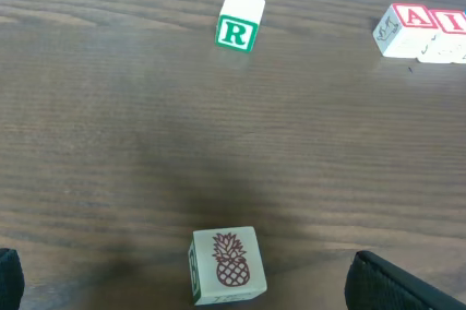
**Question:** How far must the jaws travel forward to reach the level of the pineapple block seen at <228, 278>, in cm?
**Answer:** 4.3 cm along the approach axis.

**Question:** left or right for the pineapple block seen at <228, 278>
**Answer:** Right, that's it.

